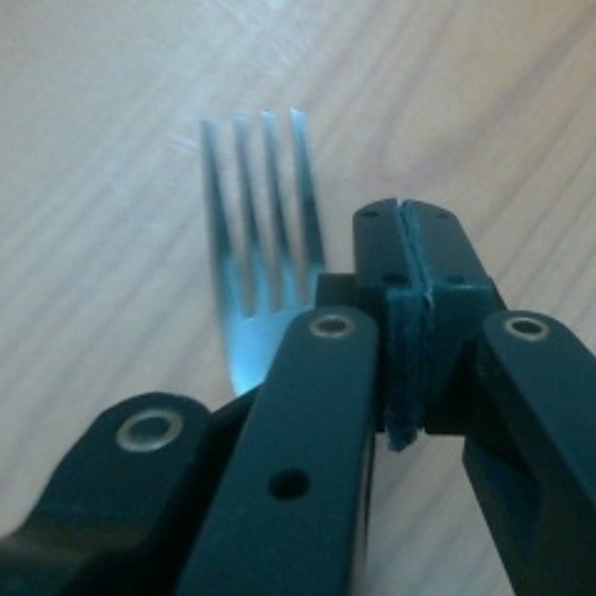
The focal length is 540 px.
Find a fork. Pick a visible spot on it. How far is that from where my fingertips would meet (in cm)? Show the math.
Where the fingertips would meet: at (386, 275), depth: about 10.8 cm
Fork: at (264, 289), depth: about 11.4 cm
Forward = object depth - fingertip depth = 11.4 - 10.8 = 0.6 cm
Right of the fingertips: about -2.6 cm
Down from the fingertips: about 0.3 cm
Straight-line distance = sqrt(forward^2 + right^2 + down^2) = sqrt(0.6^2 + (-2.6)^2 + 0.3^2) = 2.7 cm
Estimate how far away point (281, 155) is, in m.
0.12
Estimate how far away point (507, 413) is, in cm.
7.2
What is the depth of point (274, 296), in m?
0.12
